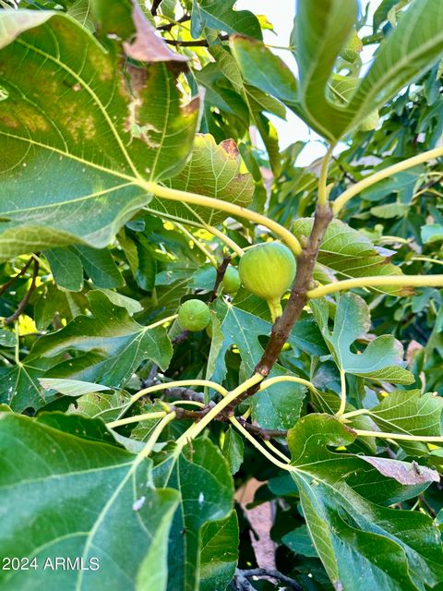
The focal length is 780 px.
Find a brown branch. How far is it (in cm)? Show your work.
Pixel: (293, 301)
Edges: (232, 414), (329, 207)
Apparent size = sqrt((329 - 232)^2 + (414 - 207)^2) = 229 px
Actual size ≈ 13.5 cm
Distance from the camera = focal length * actual size / apparent size = 780 * 13.5 / 229 = 46.0 cm
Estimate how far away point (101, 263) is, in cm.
75.1
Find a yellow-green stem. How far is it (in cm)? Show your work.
Pixel: (224, 208)
Edges: (143, 182), (298, 241)
Apparent size = sqrt((298 - 143)^2 + (241 - 182)^2) = 166 px
Actual size ≈ 9.6 cm
Distance from the camera = focal length * actual size / apparent size = 780 * 9.6 / 166 = 45.1 cm
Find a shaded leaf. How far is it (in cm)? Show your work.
Pixel: (350, 253)
Edges: (295, 221), (409, 290)
Apparent size = sqrt((409 - 295)^2 + (290 - 221)^2) = 133 px
Actual size ≈ 10.2 cm
Distance from the camera = focal length * actual size / apparent size = 780 * 10.2 / 133 = 59.8 cm
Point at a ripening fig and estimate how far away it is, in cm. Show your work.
Pixel: (268, 273)
Edges: (264, 244), (274, 321)
Apparent size = sqrt((274 - 264)^2 + (321 - 244)^2) = 78 px
Actual size ≈ 4.8 cm
Distance from the camera = focal length * actual size / apparent size = 780 * 4.8 / 78 = 48.0 cm
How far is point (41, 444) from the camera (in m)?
0.419
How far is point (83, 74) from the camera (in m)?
0.447
